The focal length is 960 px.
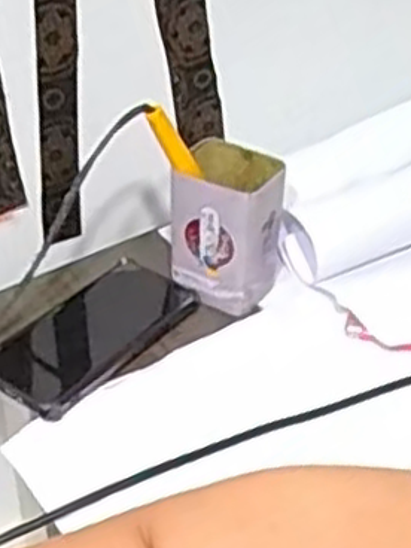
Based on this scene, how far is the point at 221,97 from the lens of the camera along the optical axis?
2.714 feet

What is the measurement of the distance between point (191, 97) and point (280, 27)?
11.8 cm

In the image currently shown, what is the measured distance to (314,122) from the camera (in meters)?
0.96

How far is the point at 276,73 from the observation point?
0.89 meters

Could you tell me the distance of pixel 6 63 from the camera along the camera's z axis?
0.70 metres

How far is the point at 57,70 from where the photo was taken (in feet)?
2.38

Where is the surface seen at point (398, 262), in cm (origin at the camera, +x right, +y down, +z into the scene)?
(16.5, -1.0, 81.4)

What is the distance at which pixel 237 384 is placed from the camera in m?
0.72

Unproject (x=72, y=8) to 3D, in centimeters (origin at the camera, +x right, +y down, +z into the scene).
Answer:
(-9.3, -18.7, 70.4)

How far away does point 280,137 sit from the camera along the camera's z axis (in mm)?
923

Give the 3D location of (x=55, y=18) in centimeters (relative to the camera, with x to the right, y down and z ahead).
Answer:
(-10.4, -17.9, 70.2)

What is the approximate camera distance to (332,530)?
0.955 feet

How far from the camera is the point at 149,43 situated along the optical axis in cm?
73.9
